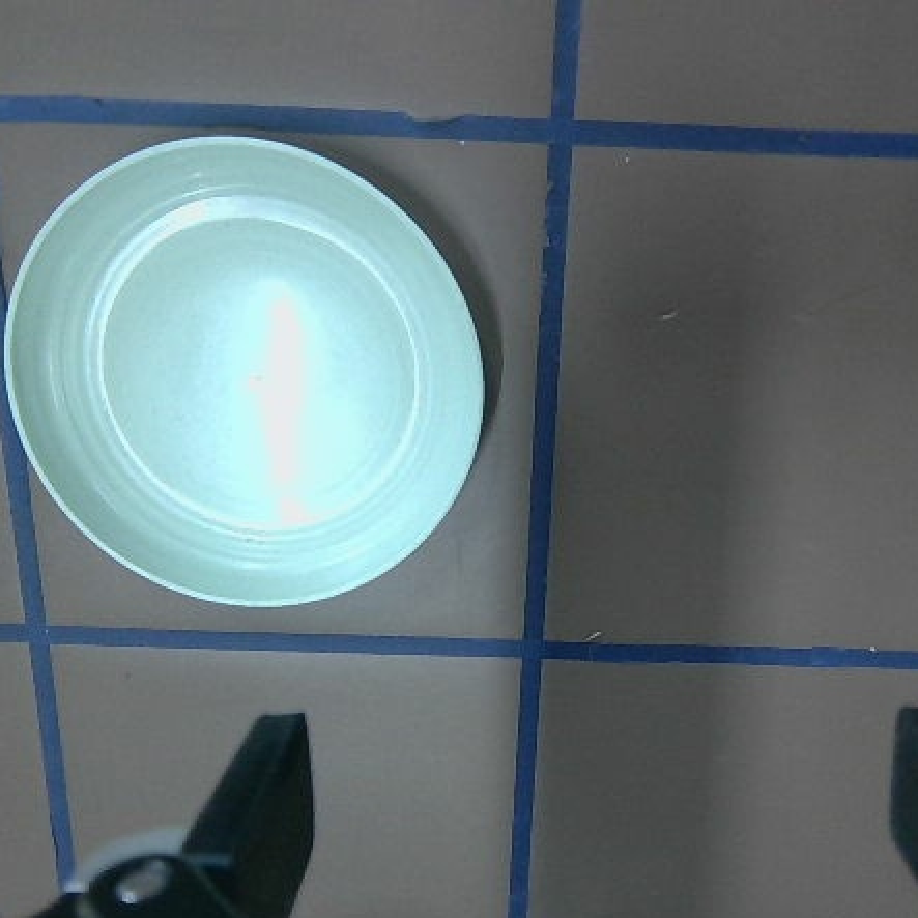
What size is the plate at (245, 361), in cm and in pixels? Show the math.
True size ≈ 19.8 cm
Edges: (69, 197), (418, 546)
Size in pixels = √((418 - 69)² + (546 - 197)²) = 494 px
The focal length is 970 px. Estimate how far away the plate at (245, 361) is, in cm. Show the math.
Distance from the camera = focal length × true size / size in pixels = 970 × 19.8 / 494 = 38.9 cm
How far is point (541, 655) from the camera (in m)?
0.476
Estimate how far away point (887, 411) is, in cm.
43.9
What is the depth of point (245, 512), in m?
0.443
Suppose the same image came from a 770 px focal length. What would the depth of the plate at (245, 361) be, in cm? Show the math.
Distance from the camera = focal length × true size / size in pixels = 770 × 19.8 / 494 = 30.9 cm
